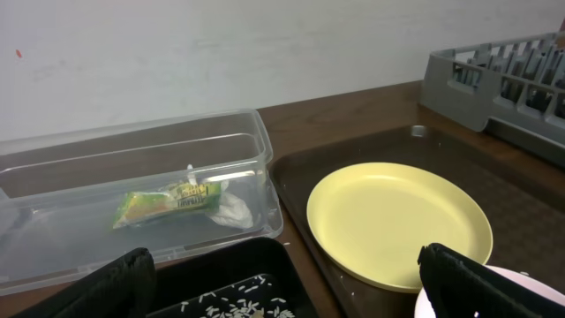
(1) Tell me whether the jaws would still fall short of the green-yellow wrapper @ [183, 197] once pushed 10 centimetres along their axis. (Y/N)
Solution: Y
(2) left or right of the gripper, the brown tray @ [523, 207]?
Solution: I'm going with right.
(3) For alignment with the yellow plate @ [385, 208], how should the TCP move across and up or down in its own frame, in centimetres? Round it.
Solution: Shift 12 centimetres right and 13 centimetres down.
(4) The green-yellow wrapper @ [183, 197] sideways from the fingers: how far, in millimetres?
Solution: 115 millimetres left or so.
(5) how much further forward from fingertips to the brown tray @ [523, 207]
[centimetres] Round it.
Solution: Roughly 20 centimetres ahead of the tips.
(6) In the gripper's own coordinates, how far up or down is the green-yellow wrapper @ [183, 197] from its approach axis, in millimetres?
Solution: It's 110 millimetres down.
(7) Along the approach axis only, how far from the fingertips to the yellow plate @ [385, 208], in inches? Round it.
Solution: 8 inches along the approach axis.
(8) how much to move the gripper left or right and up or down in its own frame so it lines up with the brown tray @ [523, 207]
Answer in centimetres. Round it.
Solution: Move 28 centimetres right and 12 centimetres down.
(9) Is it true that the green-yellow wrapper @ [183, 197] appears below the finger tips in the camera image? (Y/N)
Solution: N.
